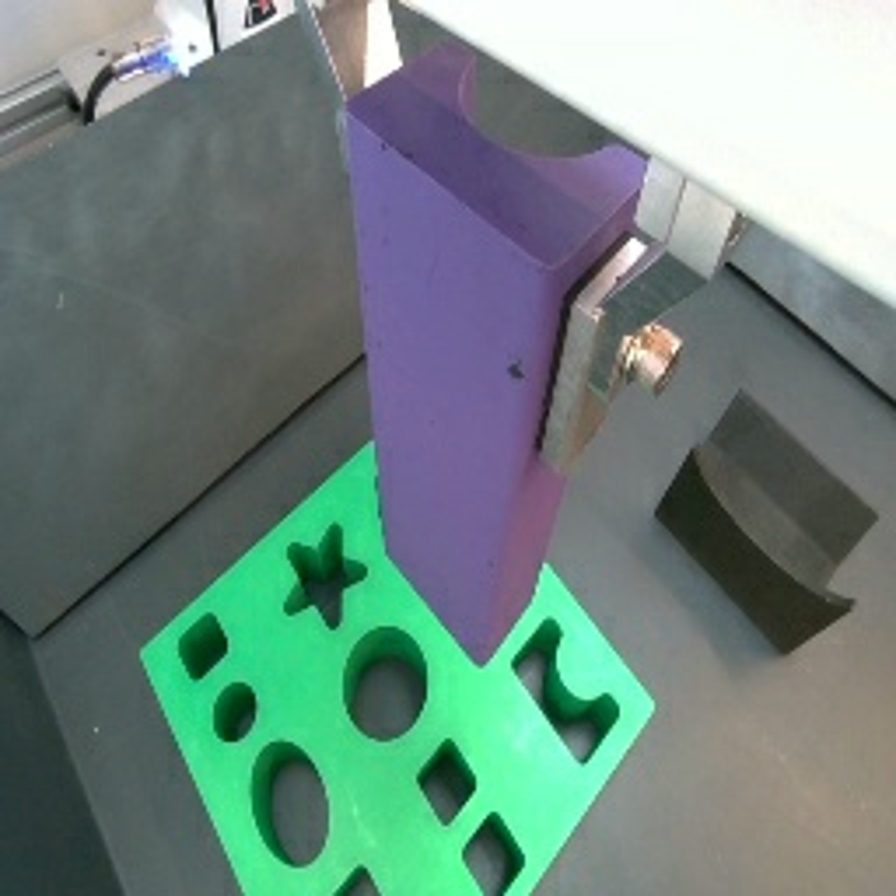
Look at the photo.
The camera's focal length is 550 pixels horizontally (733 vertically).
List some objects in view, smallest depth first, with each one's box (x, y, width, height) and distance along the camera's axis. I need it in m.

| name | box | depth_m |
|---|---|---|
| green shape sorter board | [144, 444, 510, 452] | 0.314 |
| black curved block | [658, 392, 217, 259] | 0.437 |

